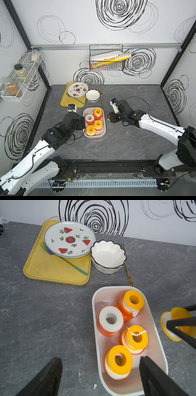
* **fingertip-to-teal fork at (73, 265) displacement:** left 10.2 cm / up 0.6 cm / forward 36.1 cm
